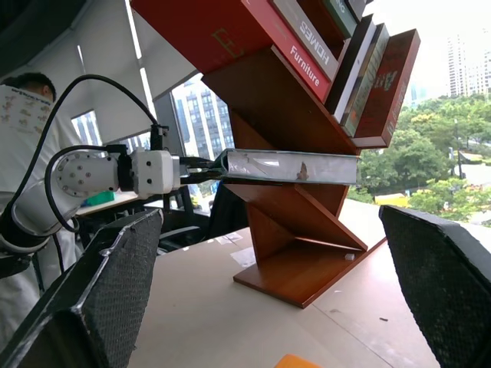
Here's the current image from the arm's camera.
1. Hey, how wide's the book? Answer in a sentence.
The book measures 1.4 inches across.
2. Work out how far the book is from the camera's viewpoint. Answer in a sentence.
The book is at a depth of 14.1 inches.
